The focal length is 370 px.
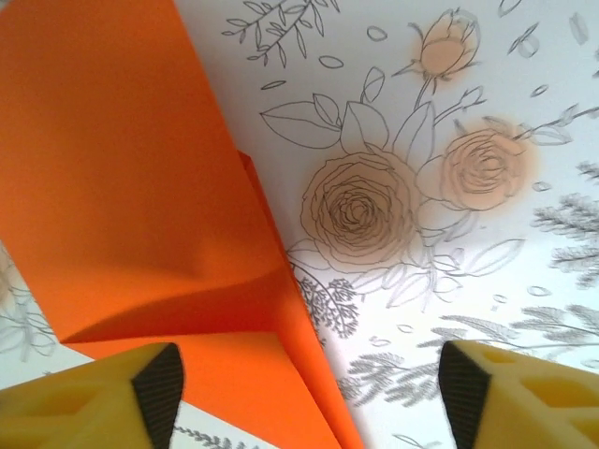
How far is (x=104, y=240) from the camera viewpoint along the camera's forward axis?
0.415 feet

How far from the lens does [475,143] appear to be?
11.5cm

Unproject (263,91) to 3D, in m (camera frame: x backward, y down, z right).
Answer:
(-0.114, -0.042, -0.012)

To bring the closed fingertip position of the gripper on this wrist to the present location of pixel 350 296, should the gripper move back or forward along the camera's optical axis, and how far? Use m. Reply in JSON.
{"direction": "forward", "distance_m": 0.036}

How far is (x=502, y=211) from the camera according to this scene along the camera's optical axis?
0.120 m

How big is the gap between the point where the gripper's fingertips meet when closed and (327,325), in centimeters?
3.9

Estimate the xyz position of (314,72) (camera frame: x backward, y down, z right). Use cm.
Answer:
(-11.2, -4.7, 0.4)

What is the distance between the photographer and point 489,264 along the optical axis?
12.5cm

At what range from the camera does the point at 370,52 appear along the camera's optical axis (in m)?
0.110

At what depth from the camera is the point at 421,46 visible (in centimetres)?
10.9

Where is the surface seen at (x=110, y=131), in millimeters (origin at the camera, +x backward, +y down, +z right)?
(-116, -30, -62)

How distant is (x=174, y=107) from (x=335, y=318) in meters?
0.090

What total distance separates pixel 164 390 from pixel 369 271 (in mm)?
73

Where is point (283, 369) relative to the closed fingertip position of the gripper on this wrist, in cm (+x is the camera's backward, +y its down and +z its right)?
(-4.2, 1.9, -0.9)

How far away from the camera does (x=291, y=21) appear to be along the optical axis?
109 millimetres

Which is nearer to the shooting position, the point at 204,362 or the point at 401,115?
the point at 401,115

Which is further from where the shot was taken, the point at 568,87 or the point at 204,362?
the point at 204,362

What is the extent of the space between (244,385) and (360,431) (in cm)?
5.0

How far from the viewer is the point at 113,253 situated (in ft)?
0.418

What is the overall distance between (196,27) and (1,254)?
0.106 meters

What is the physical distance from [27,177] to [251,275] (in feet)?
0.270

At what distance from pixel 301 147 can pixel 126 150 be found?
5.7 centimetres

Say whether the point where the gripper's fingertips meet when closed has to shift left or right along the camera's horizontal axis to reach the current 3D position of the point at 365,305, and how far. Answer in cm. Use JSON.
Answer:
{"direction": "right", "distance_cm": 2.1}

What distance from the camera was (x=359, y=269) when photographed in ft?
0.416
